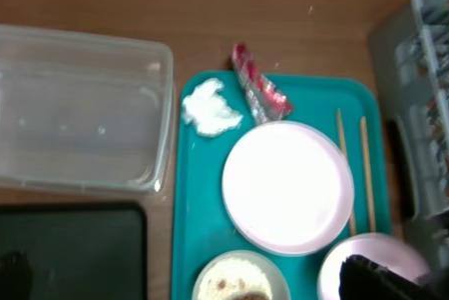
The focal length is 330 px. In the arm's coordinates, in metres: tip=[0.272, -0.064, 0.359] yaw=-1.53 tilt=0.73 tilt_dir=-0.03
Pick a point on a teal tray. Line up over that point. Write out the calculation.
Teal tray: pixel (208, 236)
Going straight down, the gripper lands at: (167, 248)
Gap right in the image ≈ 0.056 m
Gap up in the image ≈ 0.016 m
Image right, in the arm's axes = (cos(yaw), sin(yaw)) = (cos(-1.53), sin(-1.53)) = (0.041, -0.999)
Image up, in the arm's axes = (-sin(yaw), cos(yaw)) = (0.999, 0.041)
Move = gap right × image right + gap up × image up = 0.056 × (0.041, -0.999) + 0.016 × (0.999, 0.041) = (0.018, -0.055) m
New position = tip + move = (0.272, -0.064) + (0.018, -0.055) = (0.290, -0.119) m
Length of the move = √(0.018² + (-0.055)²) = 0.058 m
Lined up before the move (within 0.02 m)? 0.058 ≥ 0.02, so no
